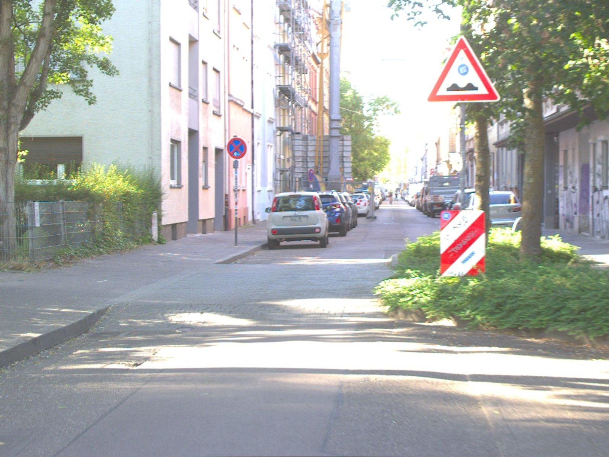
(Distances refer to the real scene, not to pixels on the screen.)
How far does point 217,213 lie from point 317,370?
31.0 meters

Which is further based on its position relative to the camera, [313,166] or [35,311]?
[313,166]

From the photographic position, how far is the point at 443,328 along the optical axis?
14544mm

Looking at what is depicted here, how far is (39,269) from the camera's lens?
2244cm

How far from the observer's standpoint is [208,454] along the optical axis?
7.78 metres

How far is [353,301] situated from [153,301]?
266cm

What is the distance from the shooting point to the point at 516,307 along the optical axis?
13906 millimetres

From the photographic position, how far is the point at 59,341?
44.9 ft

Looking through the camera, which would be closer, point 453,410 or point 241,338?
point 453,410

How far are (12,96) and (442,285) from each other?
37.6 ft

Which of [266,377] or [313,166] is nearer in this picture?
[266,377]

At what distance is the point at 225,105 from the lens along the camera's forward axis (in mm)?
43766

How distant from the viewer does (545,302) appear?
539 inches

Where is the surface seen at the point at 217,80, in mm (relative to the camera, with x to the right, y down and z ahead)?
(-2855, -4821, 42788)

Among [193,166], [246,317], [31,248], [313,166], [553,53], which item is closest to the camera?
[553,53]

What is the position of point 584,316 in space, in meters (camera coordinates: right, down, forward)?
(2.81, 0.88, 13.15)

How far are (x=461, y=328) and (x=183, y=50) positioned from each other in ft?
73.1

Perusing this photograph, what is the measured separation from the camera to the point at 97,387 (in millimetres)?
10827

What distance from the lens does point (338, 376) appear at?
10821 millimetres

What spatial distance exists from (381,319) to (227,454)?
25.1 feet

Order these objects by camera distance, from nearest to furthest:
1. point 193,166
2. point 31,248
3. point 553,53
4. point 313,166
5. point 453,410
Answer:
point 453,410 < point 553,53 < point 31,248 < point 193,166 < point 313,166

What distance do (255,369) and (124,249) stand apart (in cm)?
1721

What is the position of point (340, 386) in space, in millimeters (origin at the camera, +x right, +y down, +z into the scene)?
(287, 1242, 10336)
